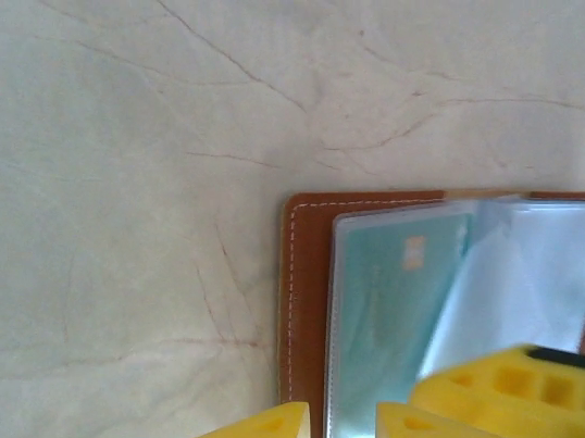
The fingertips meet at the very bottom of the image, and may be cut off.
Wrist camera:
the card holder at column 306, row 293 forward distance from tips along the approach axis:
0.040 meters
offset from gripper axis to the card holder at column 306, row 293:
left by 0.010 meters / up by 0.009 meters
